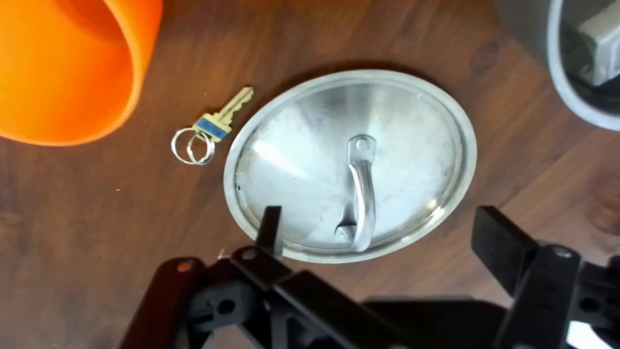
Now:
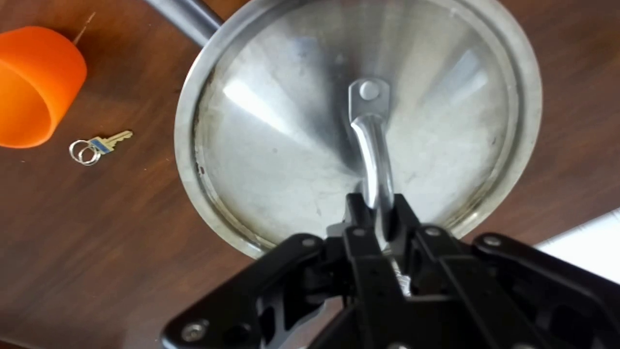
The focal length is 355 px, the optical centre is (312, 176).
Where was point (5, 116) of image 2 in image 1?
[58, 96]
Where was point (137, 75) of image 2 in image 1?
out of view
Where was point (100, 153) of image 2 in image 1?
[213, 141]
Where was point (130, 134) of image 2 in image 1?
[249, 92]
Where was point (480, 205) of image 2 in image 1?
moved
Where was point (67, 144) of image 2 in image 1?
[166, 143]
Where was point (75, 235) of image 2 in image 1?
hidden
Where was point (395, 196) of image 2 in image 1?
moved
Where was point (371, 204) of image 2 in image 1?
moved
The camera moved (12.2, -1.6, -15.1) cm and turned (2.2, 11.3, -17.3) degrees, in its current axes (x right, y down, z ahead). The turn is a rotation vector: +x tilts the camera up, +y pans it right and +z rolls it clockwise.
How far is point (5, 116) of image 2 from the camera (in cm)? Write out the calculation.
In image 1: (58, 96)
Lens distortion: small
Without the rotation = (58, 96) rotated by (-2.2, -11.3, 17.3) degrees = (-19, 2)
Parallax in y = 2 - 116 = -114 px
Pixels from centre = 2 - 176 = -174 px
Depth = (focal length * move down - pixels from centre * move ahead) / parallax = (355 * (-1.6) - (-174) * (-15.1)) / (-114) = (-568 - 2627.4) / (-114) = -3195.4 / (-114) = 28.0 cm
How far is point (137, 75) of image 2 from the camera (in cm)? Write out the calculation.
In image 1: out of view, so can't triangulate
Estimated depth ≈ 32.7 cm
